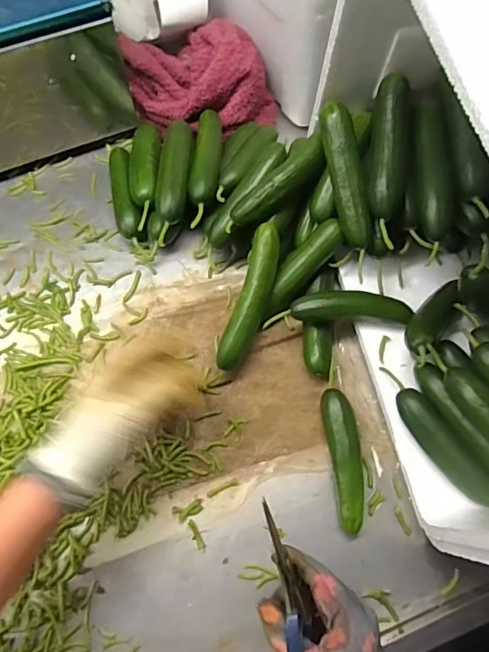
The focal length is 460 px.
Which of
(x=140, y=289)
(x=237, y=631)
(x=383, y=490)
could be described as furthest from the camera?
(x=140, y=289)

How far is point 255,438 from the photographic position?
1.497 ft

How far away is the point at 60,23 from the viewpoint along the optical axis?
0.42 meters

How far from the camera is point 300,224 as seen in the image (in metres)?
0.50

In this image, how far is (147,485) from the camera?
436 mm

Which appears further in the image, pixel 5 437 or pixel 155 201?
pixel 155 201

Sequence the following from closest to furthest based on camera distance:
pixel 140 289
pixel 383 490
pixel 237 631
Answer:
1. pixel 237 631
2. pixel 383 490
3. pixel 140 289

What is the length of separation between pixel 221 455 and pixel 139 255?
0.24m

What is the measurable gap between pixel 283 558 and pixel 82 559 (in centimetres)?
20.4

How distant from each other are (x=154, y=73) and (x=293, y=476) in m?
0.47

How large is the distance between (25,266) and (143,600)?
362 mm

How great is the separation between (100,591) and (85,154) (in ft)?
1.55

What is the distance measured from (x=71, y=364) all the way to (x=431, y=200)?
0.38 m

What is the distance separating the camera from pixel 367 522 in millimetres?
432

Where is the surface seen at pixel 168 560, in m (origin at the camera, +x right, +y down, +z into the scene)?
(-0.069, 0.213, 0.418)

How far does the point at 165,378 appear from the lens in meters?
0.37

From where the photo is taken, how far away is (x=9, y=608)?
0.40 metres

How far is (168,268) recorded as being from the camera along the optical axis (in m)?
0.52

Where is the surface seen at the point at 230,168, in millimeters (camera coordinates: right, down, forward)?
(-15, -170, 497)

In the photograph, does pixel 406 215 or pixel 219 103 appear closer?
pixel 406 215

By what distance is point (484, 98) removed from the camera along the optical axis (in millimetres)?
242

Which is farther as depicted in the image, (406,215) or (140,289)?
(140,289)

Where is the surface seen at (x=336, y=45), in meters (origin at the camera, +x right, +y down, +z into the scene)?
(0.078, -0.240, 0.394)
